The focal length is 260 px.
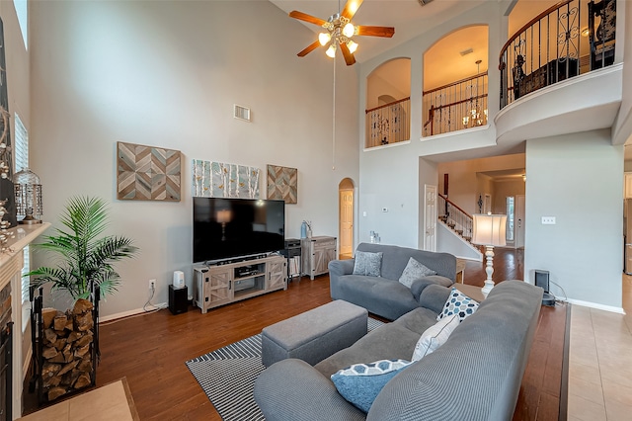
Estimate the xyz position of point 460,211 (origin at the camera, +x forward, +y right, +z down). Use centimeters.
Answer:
(820, 449, 5)

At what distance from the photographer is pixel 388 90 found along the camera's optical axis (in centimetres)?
848

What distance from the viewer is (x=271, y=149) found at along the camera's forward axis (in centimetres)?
501

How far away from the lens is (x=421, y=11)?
5.29 meters

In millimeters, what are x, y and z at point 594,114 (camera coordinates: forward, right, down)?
(3092, 3263, -1126)

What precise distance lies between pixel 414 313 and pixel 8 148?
129 inches

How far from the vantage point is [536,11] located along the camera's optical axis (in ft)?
17.1

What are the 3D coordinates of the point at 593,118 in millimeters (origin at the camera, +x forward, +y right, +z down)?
(3232, 3399, -1129)

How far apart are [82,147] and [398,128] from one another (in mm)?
7112

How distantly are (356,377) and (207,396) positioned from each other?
1.53 m

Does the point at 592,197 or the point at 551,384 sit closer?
the point at 551,384

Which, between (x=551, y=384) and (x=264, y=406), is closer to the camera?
(x=264, y=406)

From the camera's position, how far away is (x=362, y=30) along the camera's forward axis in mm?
3123

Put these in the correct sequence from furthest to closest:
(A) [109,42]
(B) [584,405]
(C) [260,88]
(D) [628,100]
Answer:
(C) [260,88] → (A) [109,42] → (D) [628,100] → (B) [584,405]

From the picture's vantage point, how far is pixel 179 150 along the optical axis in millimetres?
3852

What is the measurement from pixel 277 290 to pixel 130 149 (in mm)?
2997

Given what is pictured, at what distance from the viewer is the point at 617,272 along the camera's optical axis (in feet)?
12.0

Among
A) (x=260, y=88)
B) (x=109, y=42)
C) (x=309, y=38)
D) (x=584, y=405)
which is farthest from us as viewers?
(x=309, y=38)

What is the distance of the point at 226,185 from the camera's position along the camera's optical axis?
4.36m

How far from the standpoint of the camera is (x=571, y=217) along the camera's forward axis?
398 centimetres

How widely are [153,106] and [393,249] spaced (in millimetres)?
3921

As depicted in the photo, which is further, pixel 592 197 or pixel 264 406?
pixel 592 197

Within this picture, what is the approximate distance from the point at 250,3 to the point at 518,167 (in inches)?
324
